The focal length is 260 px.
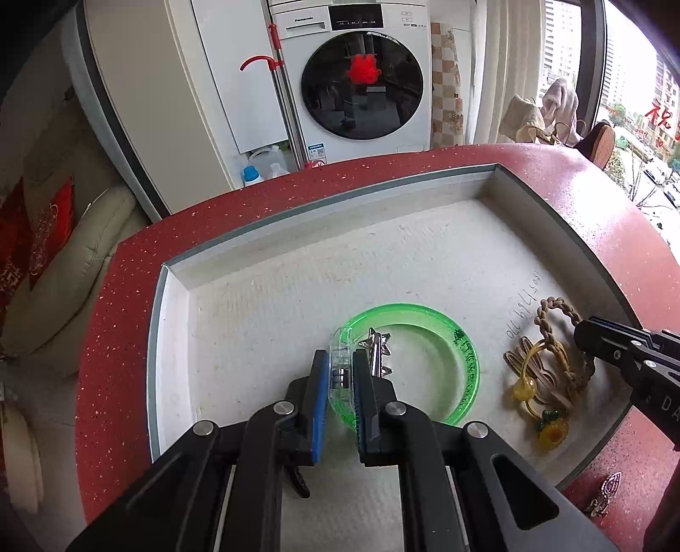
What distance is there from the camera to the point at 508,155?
0.858 feet

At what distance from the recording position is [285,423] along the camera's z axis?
70mm

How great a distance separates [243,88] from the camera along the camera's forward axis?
0.731m

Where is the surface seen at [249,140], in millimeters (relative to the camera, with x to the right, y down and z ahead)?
(-395, -636, 930)

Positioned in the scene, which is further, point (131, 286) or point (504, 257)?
point (131, 286)

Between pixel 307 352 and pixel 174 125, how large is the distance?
2.627 ft

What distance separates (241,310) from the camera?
171 millimetres

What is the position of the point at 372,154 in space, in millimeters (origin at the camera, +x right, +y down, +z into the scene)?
(134, -619, 1074)

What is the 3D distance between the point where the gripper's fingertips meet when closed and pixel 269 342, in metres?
0.051

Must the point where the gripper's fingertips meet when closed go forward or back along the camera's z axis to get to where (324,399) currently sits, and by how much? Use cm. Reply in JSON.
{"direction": "back", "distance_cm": 4.8}

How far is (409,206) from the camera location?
0.192 m

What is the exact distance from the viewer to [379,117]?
3.040 ft

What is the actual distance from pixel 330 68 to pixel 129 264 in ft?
3.129

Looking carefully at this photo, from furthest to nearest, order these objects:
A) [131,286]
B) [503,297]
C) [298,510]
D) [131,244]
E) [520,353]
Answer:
[131,244]
[131,286]
[503,297]
[520,353]
[298,510]

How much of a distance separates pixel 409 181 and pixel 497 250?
8.5 cm

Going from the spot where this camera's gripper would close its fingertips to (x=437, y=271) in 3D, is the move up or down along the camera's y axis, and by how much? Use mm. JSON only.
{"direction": "up", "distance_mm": 47}

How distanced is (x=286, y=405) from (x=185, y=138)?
83.7 cm

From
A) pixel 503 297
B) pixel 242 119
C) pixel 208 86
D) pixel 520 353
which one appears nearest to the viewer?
pixel 520 353

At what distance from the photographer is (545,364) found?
118 millimetres

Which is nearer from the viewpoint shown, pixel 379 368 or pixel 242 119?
pixel 379 368

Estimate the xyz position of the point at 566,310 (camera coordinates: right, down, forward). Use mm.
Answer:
(150, 13, 128)

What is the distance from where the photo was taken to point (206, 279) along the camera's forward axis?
0.187 meters

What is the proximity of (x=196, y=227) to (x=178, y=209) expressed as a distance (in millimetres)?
708

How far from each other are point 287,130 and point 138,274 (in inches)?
29.88

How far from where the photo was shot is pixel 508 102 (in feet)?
2.281

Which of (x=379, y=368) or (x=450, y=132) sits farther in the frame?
(x=450, y=132)

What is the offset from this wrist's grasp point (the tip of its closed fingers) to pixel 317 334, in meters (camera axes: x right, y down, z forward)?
(-0.015, -0.009, 0.023)
